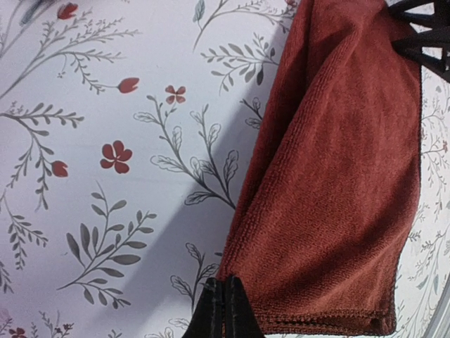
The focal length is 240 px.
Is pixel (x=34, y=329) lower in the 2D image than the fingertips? Yes.
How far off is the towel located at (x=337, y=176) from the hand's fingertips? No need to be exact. Measured at the fingertips, my distance to the towel located at (x=337, y=176) is 9 cm.
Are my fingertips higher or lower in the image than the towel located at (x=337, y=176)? In the image, the fingertips appear lower than the towel located at (x=337, y=176).
